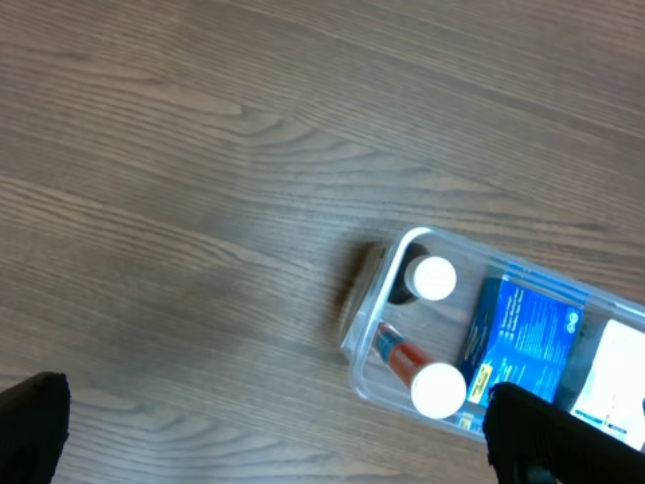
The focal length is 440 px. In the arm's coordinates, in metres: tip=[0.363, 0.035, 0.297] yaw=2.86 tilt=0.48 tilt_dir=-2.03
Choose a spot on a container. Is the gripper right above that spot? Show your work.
Container: at (430, 321)
Where the gripper would land: (242, 285)
Error right in the image ≈ 0.177 m
Error up in the image ≈ -0.033 m
Image right, in the arm's axes = (cos(yaw), sin(yaw)) = (cos(2.86), sin(2.86)) = (-0.961, 0.278)
Image up, in the arm's axes = (-sin(yaw), cos(yaw)) = (-0.278, -0.961)
Move = error right × image right + error up × image up = 0.177 × (-0.961, 0.278) + (-0.033) × (-0.278, -0.961) = (-0.161, 0.081) m
Goal = tip + move = (0.363, 0.035) + (-0.161, 0.081) = (0.202, 0.116) m
Distance to move = √((-0.161)² + 0.081²) = 0.180 m
Lined up (within 0.02 m)? 0.180 ≥ 0.02, so no
